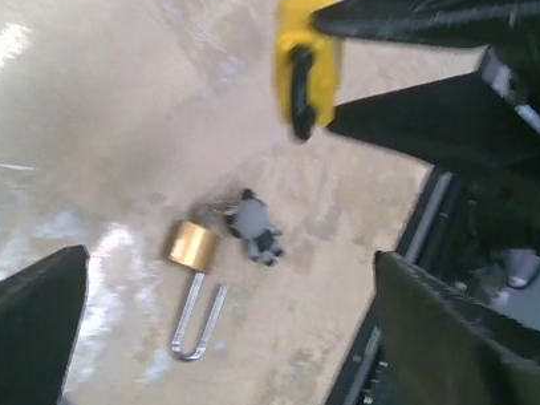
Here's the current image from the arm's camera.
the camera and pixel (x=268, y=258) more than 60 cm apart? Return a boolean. False
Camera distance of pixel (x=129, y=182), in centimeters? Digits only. 30.6
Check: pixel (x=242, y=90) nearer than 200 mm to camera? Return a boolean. False
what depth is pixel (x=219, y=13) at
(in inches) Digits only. 14.2
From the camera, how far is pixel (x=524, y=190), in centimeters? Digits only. 19.0
